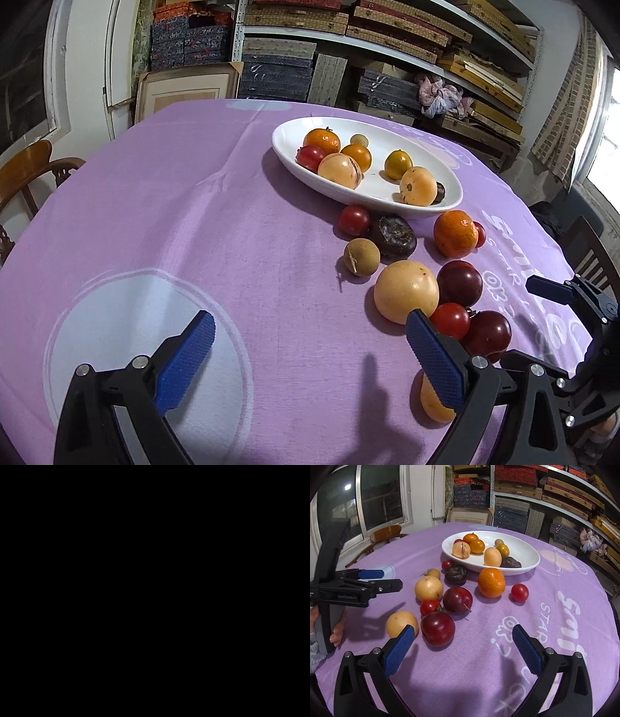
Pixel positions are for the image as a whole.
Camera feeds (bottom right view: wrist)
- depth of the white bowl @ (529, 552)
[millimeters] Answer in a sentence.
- The distance from the camera to the white bowl @ (529, 552) is 291 mm.
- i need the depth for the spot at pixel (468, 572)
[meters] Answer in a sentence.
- From the viewpoint of this photo, the spot at pixel (468, 572) is 0.253 m away.
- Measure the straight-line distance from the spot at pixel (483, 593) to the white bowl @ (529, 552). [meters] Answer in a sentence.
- distance from the spot at pixel (483, 593) to the white bowl @ (529, 552) is roughly 0.224 m
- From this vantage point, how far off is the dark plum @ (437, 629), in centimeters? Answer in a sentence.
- The distance between the lens and the dark plum @ (437, 629) is 11.9 cm.
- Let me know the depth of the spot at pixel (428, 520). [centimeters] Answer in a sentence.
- From where the picture was taken, the spot at pixel (428, 520) is about 129.8 cm away.
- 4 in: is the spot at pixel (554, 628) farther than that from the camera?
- Yes.
